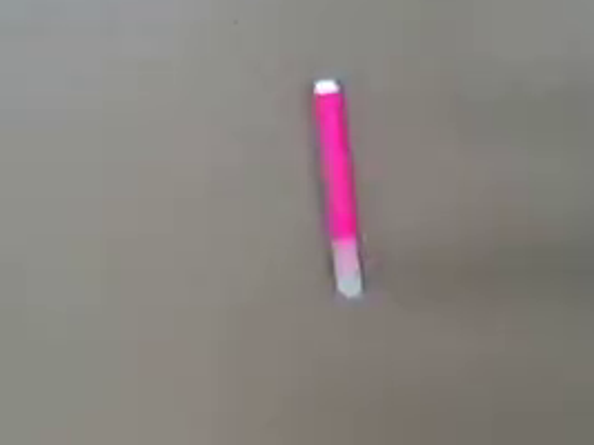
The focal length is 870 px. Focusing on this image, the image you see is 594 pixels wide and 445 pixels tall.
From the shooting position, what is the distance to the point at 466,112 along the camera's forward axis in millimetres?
526

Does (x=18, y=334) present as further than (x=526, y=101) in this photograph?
Yes

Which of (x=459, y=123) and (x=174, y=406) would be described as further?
(x=174, y=406)

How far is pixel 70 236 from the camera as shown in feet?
1.790

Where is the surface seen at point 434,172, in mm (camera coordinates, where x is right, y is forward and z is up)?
(84, 533, 30)

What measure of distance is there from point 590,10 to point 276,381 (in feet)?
0.981

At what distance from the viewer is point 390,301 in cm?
55.1

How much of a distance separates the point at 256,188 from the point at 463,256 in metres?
0.137

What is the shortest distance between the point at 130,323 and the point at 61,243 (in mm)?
68

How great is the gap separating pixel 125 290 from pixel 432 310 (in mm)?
197

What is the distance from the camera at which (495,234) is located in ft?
1.774

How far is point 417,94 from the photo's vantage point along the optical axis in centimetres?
52.4

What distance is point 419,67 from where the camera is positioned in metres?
0.520

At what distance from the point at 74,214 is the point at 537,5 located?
1.009ft

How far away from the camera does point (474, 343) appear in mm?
556

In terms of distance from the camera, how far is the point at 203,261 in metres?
0.547

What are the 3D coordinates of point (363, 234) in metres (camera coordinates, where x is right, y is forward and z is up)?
(0.042, 0.542, -0.008)

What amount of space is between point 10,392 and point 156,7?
0.269m

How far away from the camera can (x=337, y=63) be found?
1.709 feet

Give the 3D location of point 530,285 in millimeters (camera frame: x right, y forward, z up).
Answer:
(148, 548, -41)
